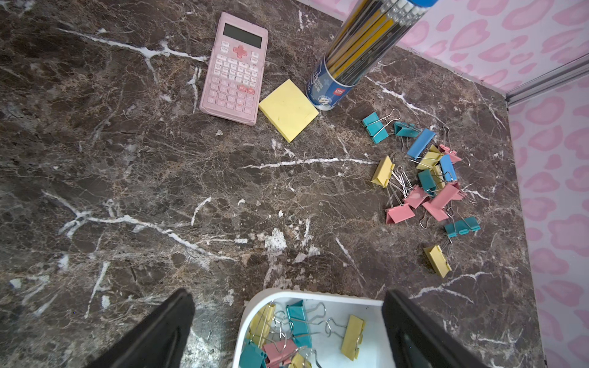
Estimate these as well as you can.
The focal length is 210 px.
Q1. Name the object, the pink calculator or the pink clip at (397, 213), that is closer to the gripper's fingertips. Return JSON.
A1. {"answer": "pink calculator"}

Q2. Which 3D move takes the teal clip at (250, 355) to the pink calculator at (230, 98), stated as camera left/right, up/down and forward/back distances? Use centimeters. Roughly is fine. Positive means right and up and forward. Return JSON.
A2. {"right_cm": -4, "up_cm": 30, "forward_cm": 6}

